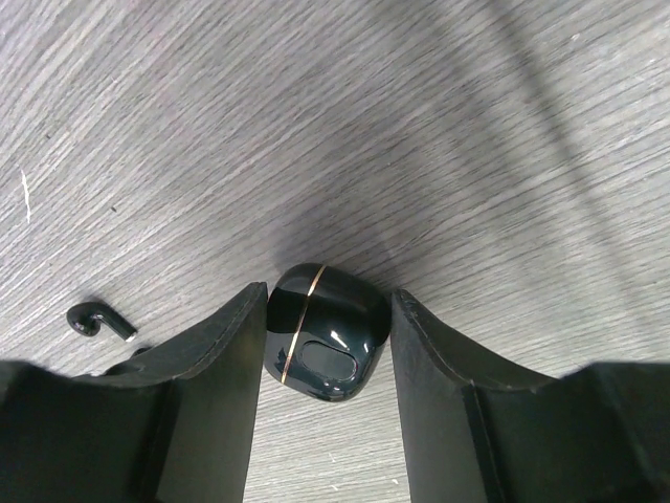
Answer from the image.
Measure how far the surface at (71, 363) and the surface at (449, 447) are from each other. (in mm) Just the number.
230
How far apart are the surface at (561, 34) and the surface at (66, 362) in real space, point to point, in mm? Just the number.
269
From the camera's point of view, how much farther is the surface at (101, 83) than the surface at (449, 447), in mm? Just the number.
75
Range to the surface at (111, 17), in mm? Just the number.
134
